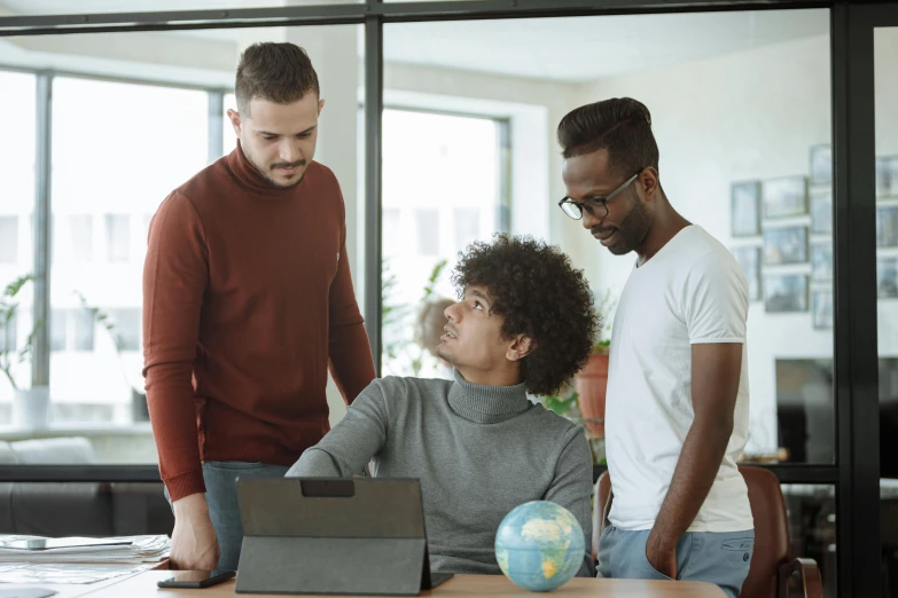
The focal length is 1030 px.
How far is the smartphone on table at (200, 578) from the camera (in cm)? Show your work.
Opposite edges: (162, 580), (231, 579)
True size: about 11.5 cm
Size in pixels = sqrt((231 - 162)^2 + (580 - 579)^2) = 69 px
Depth = focal length * true size / size in pixels = 1030 * 11.5 / 69 = 171.7 cm
